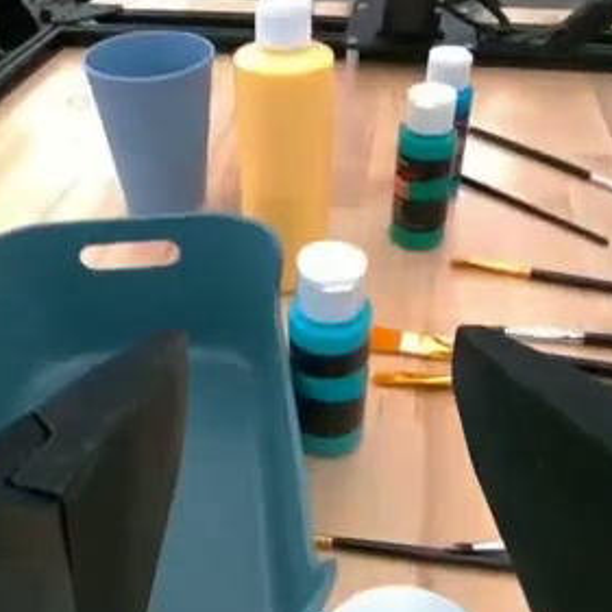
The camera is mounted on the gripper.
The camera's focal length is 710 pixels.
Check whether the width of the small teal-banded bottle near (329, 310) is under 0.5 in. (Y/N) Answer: N
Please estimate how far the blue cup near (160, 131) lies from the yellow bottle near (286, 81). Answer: 0.122 m
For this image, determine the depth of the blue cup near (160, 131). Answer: 0.431 m
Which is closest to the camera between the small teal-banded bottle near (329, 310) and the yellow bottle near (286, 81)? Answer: the small teal-banded bottle
